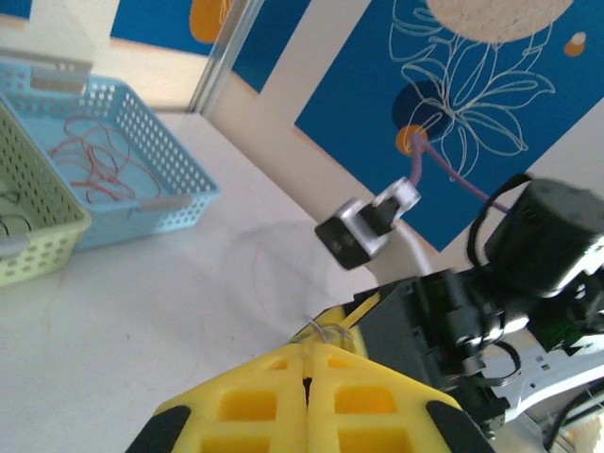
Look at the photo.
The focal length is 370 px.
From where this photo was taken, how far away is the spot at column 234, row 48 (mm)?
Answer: Around 836 mm.
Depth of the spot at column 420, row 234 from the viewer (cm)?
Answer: I'd estimate 75.3 cm.
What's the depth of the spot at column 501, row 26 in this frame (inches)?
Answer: Estimated at 24.0 in.
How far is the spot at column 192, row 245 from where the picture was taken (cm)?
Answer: Estimated at 55.8 cm.
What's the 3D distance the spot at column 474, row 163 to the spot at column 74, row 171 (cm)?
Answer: Around 66.0 cm.
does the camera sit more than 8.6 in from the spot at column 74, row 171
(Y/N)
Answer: Y.
